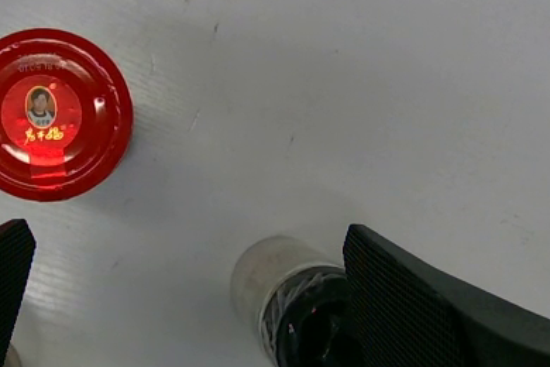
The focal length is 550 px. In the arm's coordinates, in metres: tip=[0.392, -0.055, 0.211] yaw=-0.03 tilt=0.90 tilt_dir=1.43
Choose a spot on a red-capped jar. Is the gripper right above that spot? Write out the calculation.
Red-capped jar: pixel (44, 109)
Going straight down, the gripper lands at: (155, 196)
Gap right in the picture ≈ -0.048 m
Gap up in the picture ≈ 0.039 m
Picture right, in the arm's axes = (cos(yaw), sin(yaw)) = (cos(-0.03), sin(-0.03)) = (1.000, -0.030)
Picture up, in the arm's axes = (-sin(yaw), cos(yaw)) = (0.030, 1.000)
Move = gap right · picture right + gap up · picture up = -0.048 · (1.000, -0.030) + 0.039 · (0.030, 1.000) = (-0.047, 0.040) m
Goal = tip + move = (0.392, -0.055) + (-0.047, 0.040) = (0.345, -0.015) m
Distance to move = √((-0.047)² + 0.040²) = 0.062 m
Lined up (within 0.02 m)? 0.062 ≥ 0.02, so no
